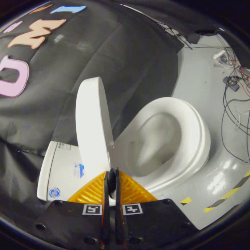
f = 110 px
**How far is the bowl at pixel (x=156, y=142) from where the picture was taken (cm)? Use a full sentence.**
In camera coordinates, the bowl at pixel (x=156, y=142) has a depth of 44.8 centimetres.

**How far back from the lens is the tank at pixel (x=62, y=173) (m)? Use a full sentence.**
In this image, the depth of the tank at pixel (x=62, y=173) is roughly 0.343 metres.

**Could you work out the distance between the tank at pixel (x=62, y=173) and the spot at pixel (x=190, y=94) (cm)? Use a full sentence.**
The tank at pixel (x=62, y=173) and the spot at pixel (x=190, y=94) sit about 88.1 centimetres from each other.

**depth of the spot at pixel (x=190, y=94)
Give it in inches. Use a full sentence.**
The z-distance from the camera to the spot at pixel (x=190, y=94) is 26.4 inches.

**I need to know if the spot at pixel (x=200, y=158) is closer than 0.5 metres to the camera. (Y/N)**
Y

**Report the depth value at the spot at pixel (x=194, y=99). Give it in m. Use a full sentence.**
The distance from the camera to the spot at pixel (x=194, y=99) is 0.628 metres.

